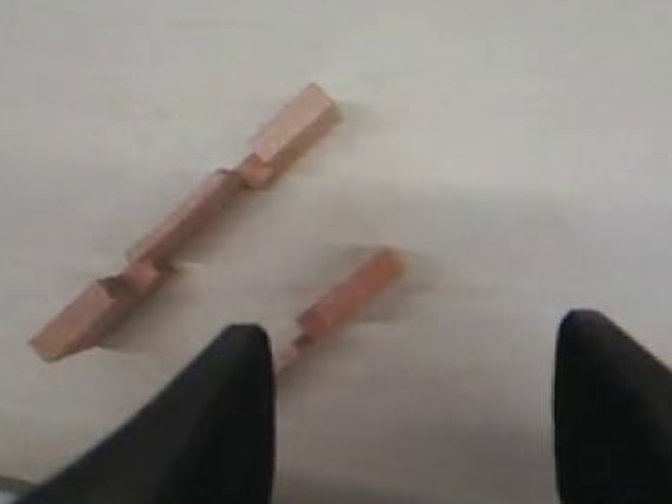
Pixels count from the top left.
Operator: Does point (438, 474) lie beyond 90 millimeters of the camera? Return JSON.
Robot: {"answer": true}
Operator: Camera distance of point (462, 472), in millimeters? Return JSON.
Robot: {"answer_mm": 191}
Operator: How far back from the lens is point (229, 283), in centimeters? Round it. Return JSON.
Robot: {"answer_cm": 20}
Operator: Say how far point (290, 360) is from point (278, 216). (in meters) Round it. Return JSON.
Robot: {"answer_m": 0.03}
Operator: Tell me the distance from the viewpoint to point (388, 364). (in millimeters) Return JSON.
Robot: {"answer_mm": 192}
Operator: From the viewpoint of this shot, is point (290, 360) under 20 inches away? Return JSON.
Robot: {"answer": true}
